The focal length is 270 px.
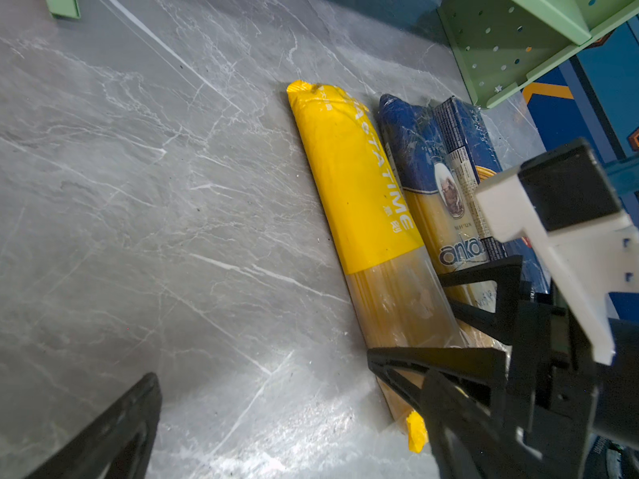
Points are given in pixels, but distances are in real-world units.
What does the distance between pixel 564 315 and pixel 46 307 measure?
0.270 m

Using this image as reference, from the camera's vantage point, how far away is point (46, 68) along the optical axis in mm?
140

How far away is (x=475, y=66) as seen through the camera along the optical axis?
1.427 ft

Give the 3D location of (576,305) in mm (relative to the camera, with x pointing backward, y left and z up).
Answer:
(-141, -120, -29)

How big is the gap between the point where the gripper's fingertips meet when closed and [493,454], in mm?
57

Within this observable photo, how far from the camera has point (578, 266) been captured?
139 mm

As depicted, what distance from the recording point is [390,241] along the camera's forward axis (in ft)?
0.702

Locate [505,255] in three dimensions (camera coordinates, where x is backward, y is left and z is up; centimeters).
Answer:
(-30.2, -19.2, -1.5)

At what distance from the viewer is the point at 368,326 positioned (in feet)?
0.691

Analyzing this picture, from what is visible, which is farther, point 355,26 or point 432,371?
point 355,26

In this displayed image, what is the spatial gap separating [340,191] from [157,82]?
0.149 meters

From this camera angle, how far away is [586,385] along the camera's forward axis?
12.5 cm

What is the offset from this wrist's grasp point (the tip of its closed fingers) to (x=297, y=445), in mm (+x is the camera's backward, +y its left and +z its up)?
(-76, 4, -72)

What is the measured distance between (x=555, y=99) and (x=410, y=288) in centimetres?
62.6

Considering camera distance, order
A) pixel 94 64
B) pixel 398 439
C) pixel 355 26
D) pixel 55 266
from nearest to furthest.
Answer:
pixel 55 266
pixel 94 64
pixel 398 439
pixel 355 26

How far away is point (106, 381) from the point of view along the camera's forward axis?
125mm

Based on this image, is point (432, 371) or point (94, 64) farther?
point (94, 64)

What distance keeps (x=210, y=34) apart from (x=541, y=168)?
0.239 metres

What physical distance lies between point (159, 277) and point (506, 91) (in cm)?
48.3

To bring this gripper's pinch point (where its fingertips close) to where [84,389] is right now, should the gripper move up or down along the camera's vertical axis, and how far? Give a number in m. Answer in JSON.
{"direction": "down", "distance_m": 0.019}

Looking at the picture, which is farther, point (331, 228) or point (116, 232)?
point (331, 228)

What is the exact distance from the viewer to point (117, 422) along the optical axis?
65 millimetres

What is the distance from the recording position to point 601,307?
5.58 inches

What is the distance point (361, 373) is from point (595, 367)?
0.126 metres

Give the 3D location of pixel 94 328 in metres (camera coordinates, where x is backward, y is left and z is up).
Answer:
(-0.127, 0.115, -0.043)

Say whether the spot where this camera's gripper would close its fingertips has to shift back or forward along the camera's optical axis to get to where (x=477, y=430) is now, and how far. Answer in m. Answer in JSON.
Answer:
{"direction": "back", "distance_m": 0.019}

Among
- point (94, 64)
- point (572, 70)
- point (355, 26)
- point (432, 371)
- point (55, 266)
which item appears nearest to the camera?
point (432, 371)
